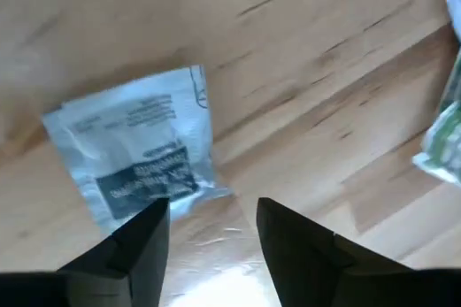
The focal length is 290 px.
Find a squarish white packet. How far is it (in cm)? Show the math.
Pixel: (136, 159)
Edge pixels: (70, 172), (212, 135)
Apparent span = sqrt((212 - 70)^2 + (172 - 135)^2) = 147 px
Physical span ≈ 5.4 cm
Distance = focal length * physical span / apparent span = 290 * 5.4 / 147 = 10.7 cm
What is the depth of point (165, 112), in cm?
10.2
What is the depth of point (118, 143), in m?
0.102
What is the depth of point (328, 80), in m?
0.120
